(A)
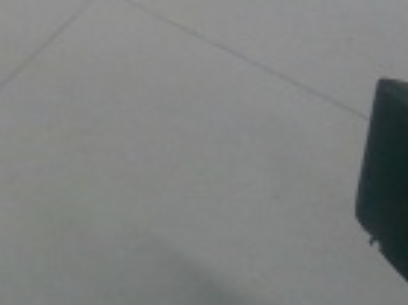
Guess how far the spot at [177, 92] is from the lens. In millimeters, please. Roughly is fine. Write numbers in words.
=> one hundred fifty-nine millimetres
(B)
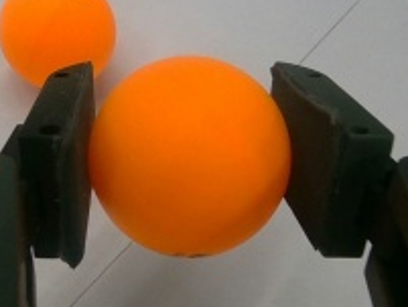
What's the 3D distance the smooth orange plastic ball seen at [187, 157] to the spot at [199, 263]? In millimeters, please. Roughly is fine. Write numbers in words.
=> seventy-six millimetres
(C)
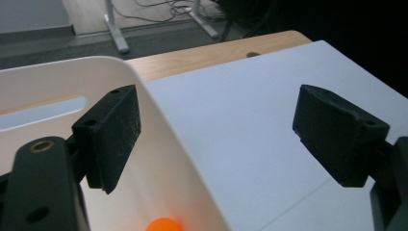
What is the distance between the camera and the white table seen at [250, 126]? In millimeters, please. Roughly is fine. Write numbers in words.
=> three hundred sixty-three millimetres
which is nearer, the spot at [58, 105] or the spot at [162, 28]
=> the spot at [58, 105]
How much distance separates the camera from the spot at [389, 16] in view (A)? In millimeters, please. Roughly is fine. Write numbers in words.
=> one hundred ninety-two millimetres
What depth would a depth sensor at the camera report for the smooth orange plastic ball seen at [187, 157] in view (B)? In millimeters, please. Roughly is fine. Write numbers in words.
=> seventy-five millimetres
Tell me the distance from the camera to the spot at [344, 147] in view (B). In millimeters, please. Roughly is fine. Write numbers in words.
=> seventy-eight millimetres
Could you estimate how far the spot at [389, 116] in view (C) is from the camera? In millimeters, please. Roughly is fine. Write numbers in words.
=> four hundred forty-eight millimetres
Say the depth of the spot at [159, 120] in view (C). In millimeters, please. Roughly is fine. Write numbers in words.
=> one hundred sixty-eight millimetres
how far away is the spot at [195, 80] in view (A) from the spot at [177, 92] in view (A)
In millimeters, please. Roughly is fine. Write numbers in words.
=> six millimetres
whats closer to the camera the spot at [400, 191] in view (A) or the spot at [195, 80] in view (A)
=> the spot at [400, 191] in view (A)
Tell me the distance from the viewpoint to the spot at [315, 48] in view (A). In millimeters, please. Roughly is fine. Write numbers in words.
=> one hundred seventy-eight millimetres
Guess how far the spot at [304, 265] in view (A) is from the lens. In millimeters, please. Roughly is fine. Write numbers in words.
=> one hundred forty millimetres
